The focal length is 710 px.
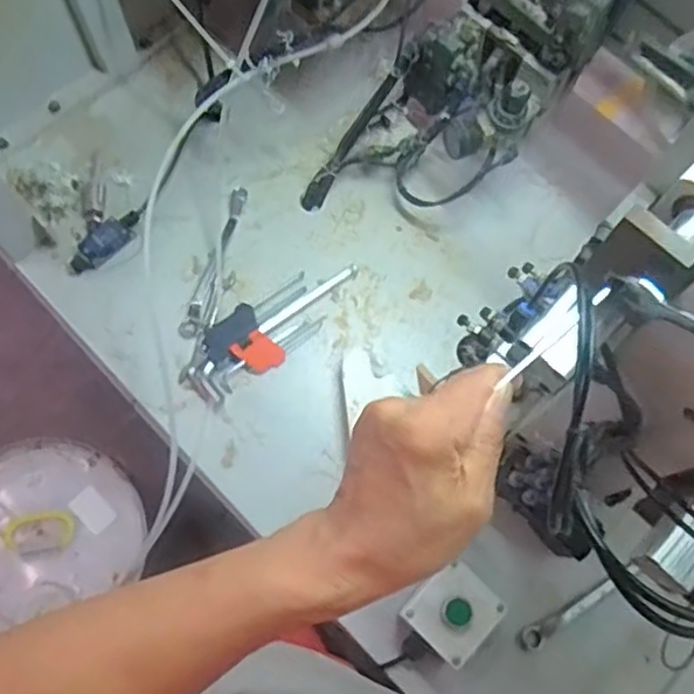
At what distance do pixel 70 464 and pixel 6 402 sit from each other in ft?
2.002

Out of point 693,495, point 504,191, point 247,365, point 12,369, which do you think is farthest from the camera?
point 12,369

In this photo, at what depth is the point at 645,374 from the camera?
462 mm

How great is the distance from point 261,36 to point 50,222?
13.68 inches

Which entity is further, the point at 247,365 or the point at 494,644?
the point at 247,365

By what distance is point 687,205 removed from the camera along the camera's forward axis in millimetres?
366

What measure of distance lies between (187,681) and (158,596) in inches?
1.71

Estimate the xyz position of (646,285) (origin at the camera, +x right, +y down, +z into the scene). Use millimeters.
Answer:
(152, -31, 359)

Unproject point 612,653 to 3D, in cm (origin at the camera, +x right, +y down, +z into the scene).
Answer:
(26.9, 31.1, 72.0)

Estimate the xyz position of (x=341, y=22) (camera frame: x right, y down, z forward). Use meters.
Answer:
(-0.006, -0.358, 0.785)

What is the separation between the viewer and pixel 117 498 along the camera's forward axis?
0.977 metres

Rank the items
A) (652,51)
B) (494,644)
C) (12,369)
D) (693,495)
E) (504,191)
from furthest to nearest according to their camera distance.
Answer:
1. (12,369)
2. (504,191)
3. (494,644)
4. (652,51)
5. (693,495)

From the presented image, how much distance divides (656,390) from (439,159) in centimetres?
55.4

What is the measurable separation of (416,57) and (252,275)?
31.6 cm

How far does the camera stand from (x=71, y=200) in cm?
88.9

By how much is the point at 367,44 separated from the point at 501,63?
0.823 ft

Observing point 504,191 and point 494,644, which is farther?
point 504,191

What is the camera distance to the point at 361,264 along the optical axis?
86.2cm

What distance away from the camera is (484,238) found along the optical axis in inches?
34.38

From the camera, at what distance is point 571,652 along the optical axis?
0.721m

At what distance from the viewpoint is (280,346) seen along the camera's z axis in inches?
32.43

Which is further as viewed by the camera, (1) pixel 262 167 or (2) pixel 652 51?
(1) pixel 262 167

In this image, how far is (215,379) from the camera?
0.800 metres
